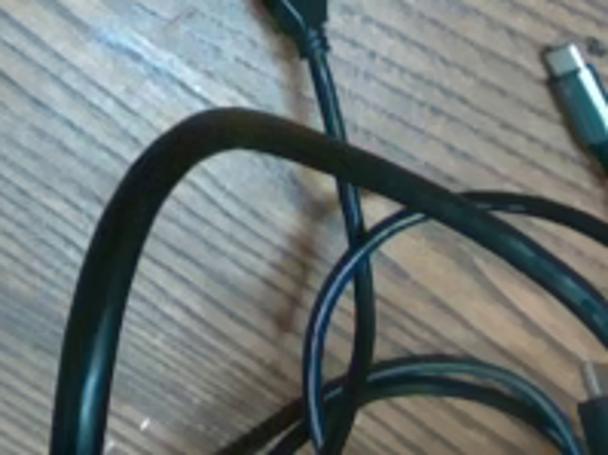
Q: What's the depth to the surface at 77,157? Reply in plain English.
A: From where the picture was taken, the surface at 77,157 is about 243 mm away.
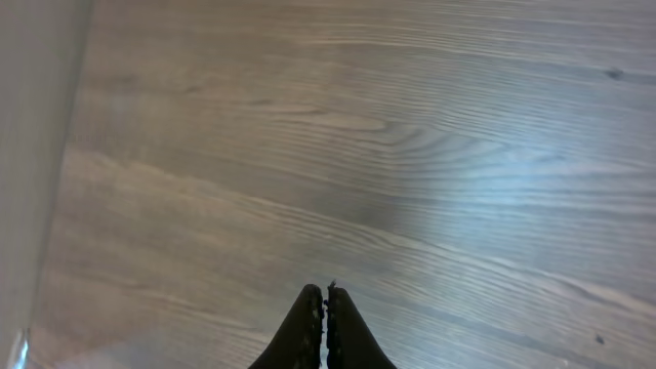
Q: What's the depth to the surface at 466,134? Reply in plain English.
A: From where the picture was taken, the surface at 466,134 is about 361 mm away.
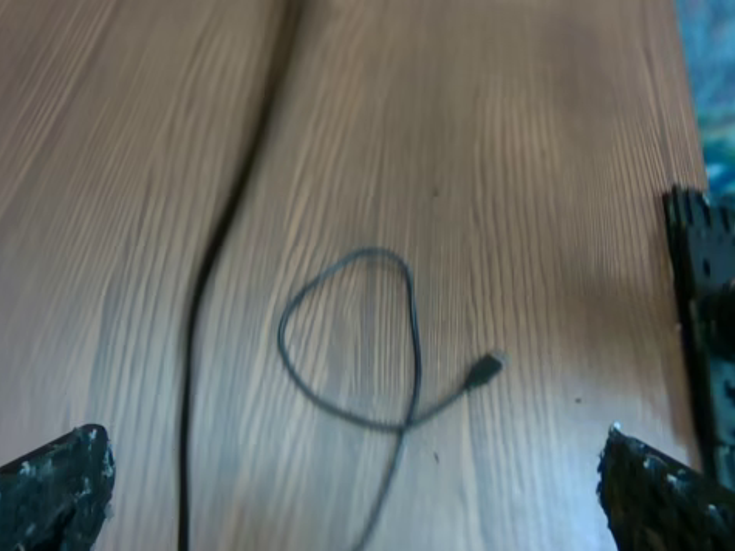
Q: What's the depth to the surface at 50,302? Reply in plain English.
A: From where the picture was taken, the surface at 50,302 is about 366 mm away.
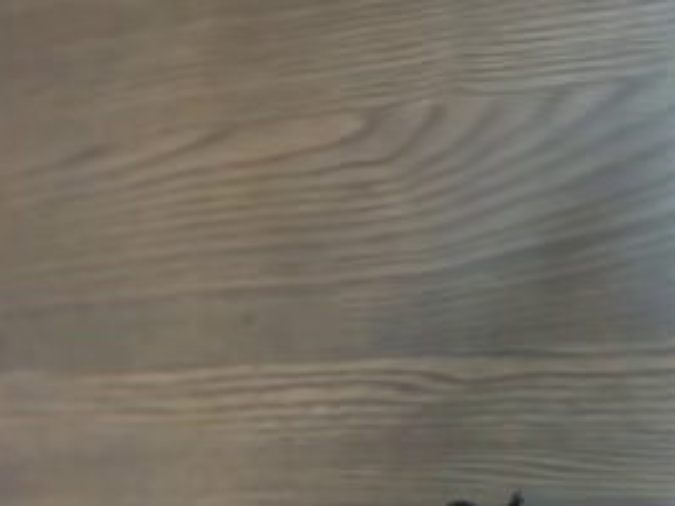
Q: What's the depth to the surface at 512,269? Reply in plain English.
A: From where the picture was taken, the surface at 512,269 is about 387 mm away.
